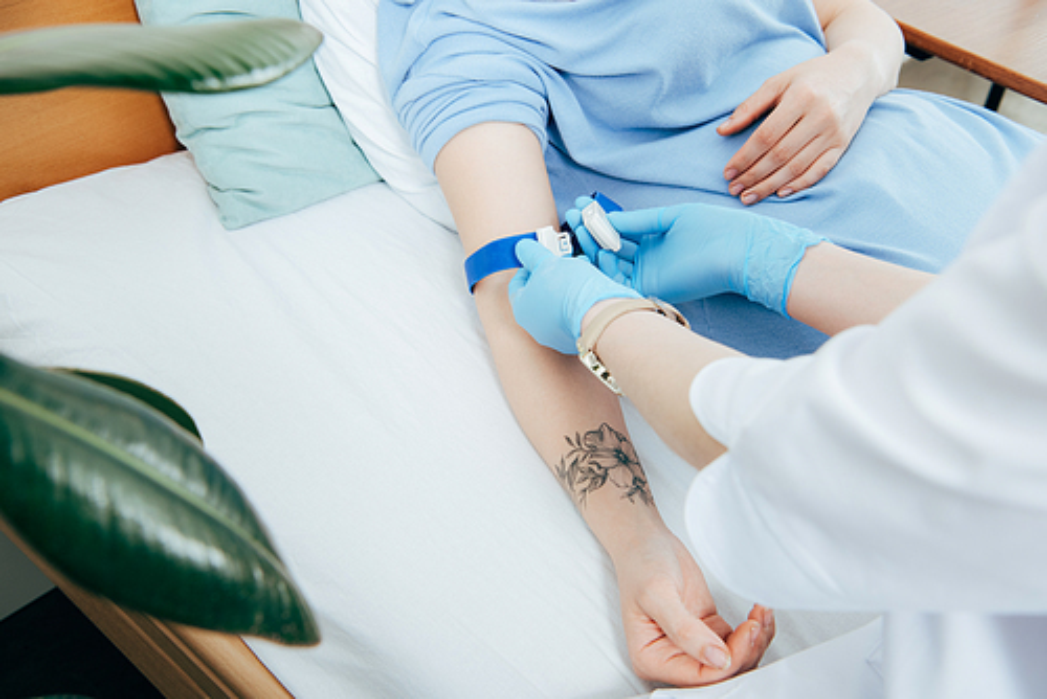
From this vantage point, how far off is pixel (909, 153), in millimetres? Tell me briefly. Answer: 659 mm or so.
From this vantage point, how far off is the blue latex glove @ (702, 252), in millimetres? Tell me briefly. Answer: 593 mm or so.
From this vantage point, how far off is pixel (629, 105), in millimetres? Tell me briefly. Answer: 701 mm or so.
